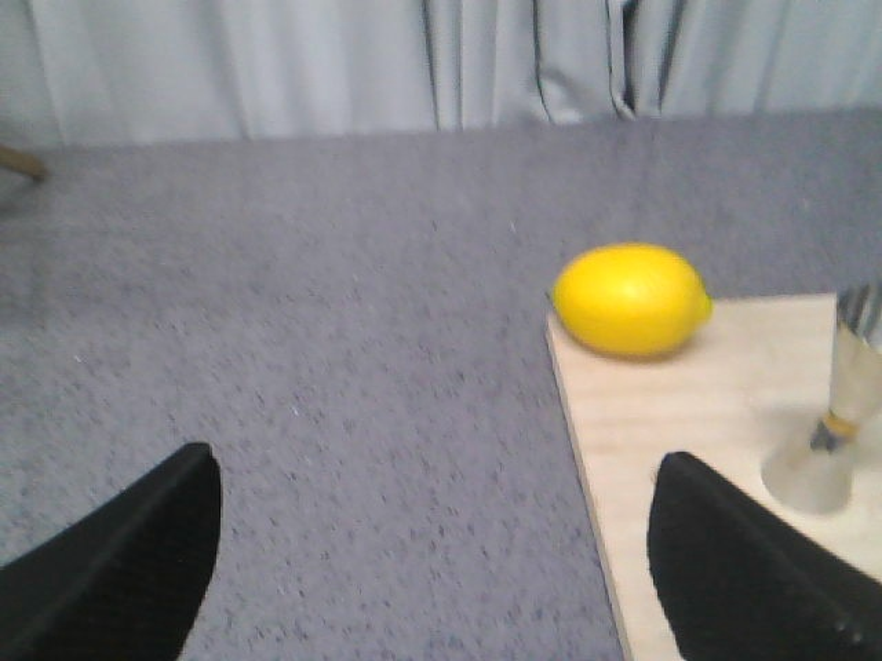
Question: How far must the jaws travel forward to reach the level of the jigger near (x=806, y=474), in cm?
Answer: 18.1 centimeters ahead.

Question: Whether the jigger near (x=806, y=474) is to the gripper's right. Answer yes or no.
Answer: yes

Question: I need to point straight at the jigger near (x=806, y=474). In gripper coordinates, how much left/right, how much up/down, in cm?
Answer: Go 17.9 centimeters right and 12.1 centimeters down.

